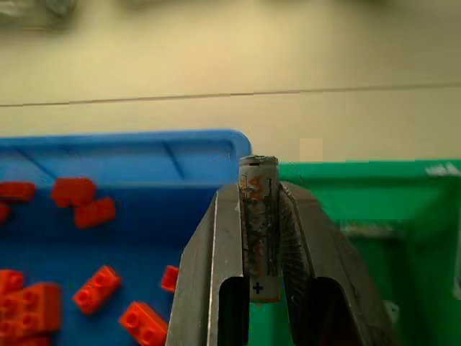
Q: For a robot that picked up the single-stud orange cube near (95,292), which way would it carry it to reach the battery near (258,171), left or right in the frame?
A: right
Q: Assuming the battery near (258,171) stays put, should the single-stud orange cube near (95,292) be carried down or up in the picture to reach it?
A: up
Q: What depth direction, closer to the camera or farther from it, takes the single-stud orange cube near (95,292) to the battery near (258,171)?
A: closer
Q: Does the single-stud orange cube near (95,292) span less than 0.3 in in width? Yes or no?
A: No.
